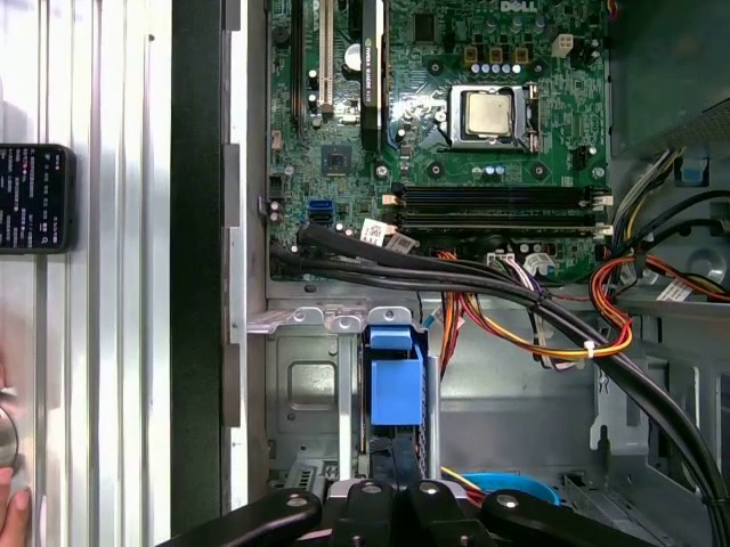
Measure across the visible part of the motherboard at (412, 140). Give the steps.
Real size ≈ 24.3 cm
Edge pixels: (269, 140), (605, 140)
Apparent size = 605 - 269 = 336 px
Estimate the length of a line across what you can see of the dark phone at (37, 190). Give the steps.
Real size ≈ 7.9 cm
Edge pixels: (37, 145), (37, 253)
Apparent size = 253 - 145 = 108 px
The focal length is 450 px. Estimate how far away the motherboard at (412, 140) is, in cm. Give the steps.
Distance = focal length * real size / apparent size = 450 * 24.3 / 336 = 32.5 cm
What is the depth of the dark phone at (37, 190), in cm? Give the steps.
Distance = focal length * real size / apparent size = 450 * 7.9 / 108 = 32.9 cm
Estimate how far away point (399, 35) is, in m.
0.325
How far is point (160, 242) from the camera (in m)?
0.339
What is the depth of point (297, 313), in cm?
18.2
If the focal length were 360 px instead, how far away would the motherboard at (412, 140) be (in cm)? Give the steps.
Distance = focal length * real size / apparent size = 360 * 24.3 / 336 = 26.0 cm
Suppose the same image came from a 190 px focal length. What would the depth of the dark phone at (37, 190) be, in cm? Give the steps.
Distance = focal length * real size / apparent size = 190 * 7.9 / 108 = 13.9 cm
